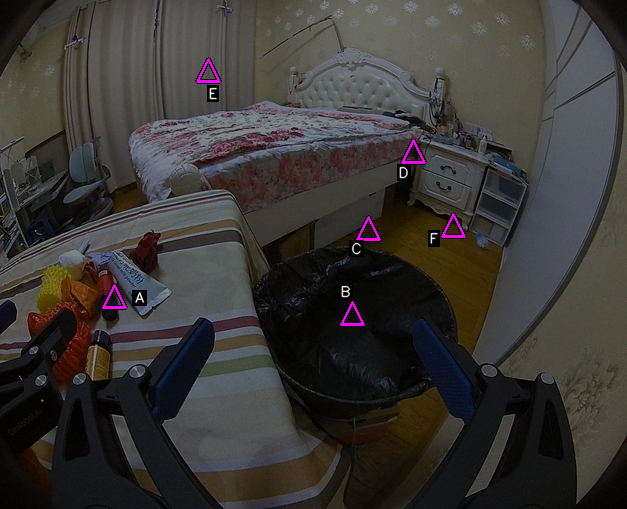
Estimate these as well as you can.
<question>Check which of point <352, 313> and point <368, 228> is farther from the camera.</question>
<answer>Point <368, 228></answer>
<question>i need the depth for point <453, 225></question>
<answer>1.61 metres</answer>
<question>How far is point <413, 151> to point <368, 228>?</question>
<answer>0.69 metres</answer>
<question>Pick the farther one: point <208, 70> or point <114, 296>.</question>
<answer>Point <208, 70></answer>
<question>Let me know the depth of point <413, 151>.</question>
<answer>1.53 metres</answer>
